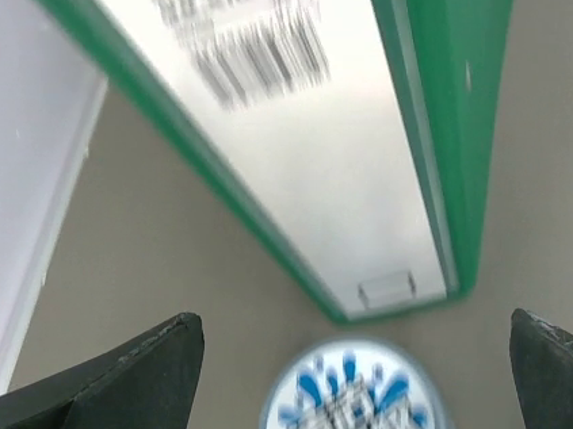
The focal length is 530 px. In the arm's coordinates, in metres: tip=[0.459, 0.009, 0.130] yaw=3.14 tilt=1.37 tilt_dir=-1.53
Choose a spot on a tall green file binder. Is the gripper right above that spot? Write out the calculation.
Tall green file binder: pixel (320, 66)
Going straight down, the gripper lands at: (378, 362)
Error right in the picture: about 0.007 m, ignoring height (the point only appears left of the landing spot because of the viewpoint)
Error up in the picture: about 0.037 m
Picture right, in the arm's axes = (cos(yaw), sin(yaw)) = (cos(3.14), sin(3.14)) = (-1.000, 0.002)
Picture up, in the arm's axes = (-sin(yaw), cos(yaw)) = (-0.002, -1.000)
Move = error right * picture right + error up * picture up = 0.007 * (-1.000, 0.002) + 0.037 * (-0.002, -1.000) = (-0.007, -0.037) m
Target = tip + move = (0.459, 0.009) + (-0.007, -0.037) = (0.452, -0.028) m
Distance to move = sqrt((-0.007)^2 + (-0.037)^2) = 0.038 m
Lined up (within 0.02 m)? 0.038 >= 0.02, so no
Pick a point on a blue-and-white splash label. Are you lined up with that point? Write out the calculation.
Blue-and-white splash label: pixel (350, 424)
Going straight down, the gripper lands at: (378, 362)
Error right in the picture: about -0.010 m
Error up in the picture: about -0.020 m
Picture right, in the arm's axes = (cos(yaw), sin(yaw)) = (cos(3.14), sin(3.14)) = (-1.000, 0.002)
Picture up, in the arm's axes = (-sin(yaw), cos(yaw)) = (-0.002, -1.000)
Move = error right * picture right + error up * picture up = -0.010 * (-1.000, 0.002) + (-0.020) * (-0.002, -1.000) = (0.010, 0.020) m
Target = tip + move = (0.459, 0.009) + (0.010, 0.020) = (0.469, 0.029) m
Distance to move = sqrt(0.010^2 + 0.020^2) = 0.022 m
Lined up (within 0.02 m)? 0.022 >= 0.02, so no
